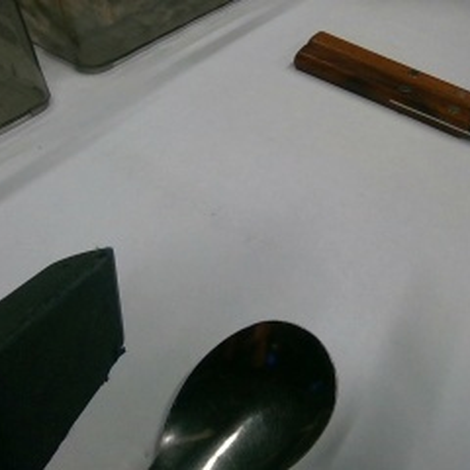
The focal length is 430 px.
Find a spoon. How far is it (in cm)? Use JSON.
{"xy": [251, 412], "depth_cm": 10.5}
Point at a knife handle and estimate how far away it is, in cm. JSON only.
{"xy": [380, 79], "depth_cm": 22.1}
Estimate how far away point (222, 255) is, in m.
0.154
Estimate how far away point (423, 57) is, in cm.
26.2
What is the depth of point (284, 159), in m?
0.189
